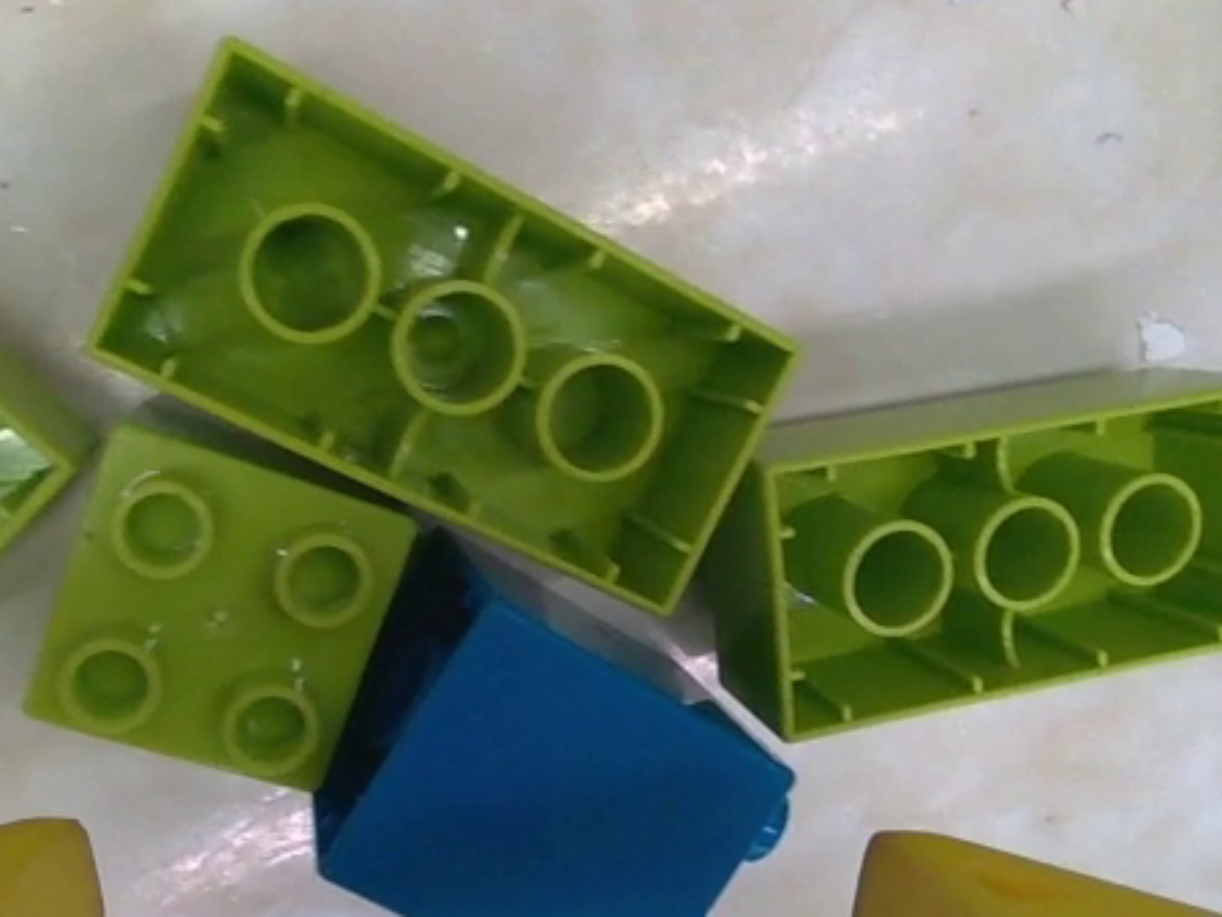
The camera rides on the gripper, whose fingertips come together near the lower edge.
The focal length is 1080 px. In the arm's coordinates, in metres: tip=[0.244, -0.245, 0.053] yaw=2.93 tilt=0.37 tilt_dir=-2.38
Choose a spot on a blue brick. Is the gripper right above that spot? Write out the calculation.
Blue brick: at (542, 782)
Spot straight below the gripper: (456, 829)
Error right in the image ≈ 0.008 m
Error up in the image ≈ 0.004 m
Image right, in the arm's axes = (cos(yaw), sin(yaw)) = (cos(2.93), sin(2.93)) = (-0.978, 0.210)
Image up, in the arm's axes = (-sin(yaw), cos(yaw)) = (-0.210, -0.978)
Move = error right * image right + error up * image up = 0.008 * (-0.978, 0.210) + 0.004 * (-0.210, -0.978) = (-0.009, -0.002) m
Target = tip + move = (0.244, -0.245) + (-0.009, -0.002) = (0.235, -0.247) m
Distance to move = sqrt((-0.009)^2 + (-0.002)^2) = 0.009 m
Lined up (within 0.02 m)? 0.009 < 0.02, so yes
